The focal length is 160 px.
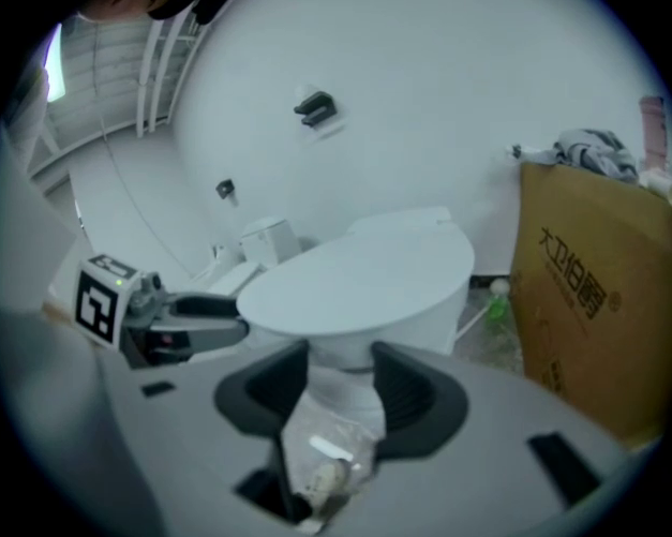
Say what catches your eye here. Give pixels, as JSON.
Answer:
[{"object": "lid", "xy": [362, 276]}]

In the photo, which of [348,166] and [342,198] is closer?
[348,166]

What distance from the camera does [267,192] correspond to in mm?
1076

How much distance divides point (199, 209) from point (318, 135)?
7.184ft

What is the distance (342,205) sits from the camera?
0.86m

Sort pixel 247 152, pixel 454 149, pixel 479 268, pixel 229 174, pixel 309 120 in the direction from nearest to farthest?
1. pixel 454 149
2. pixel 309 120
3. pixel 479 268
4. pixel 247 152
5. pixel 229 174

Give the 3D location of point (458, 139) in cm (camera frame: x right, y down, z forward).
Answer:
(47.6, -50.0, 42.5)

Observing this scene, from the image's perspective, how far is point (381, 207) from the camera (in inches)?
30.13

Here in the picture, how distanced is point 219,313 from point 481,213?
36.24 inches

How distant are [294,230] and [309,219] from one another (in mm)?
200

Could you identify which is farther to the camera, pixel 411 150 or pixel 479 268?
pixel 479 268

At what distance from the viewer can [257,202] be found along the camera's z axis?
46.70 inches

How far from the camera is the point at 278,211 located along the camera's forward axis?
1.14m

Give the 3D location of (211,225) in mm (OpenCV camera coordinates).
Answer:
(-1797, -604, 1950)

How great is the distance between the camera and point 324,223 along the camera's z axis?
100.1 centimetres

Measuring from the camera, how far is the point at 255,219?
1332 millimetres

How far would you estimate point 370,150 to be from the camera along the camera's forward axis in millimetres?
623

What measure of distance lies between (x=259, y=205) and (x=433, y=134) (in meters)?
1.25
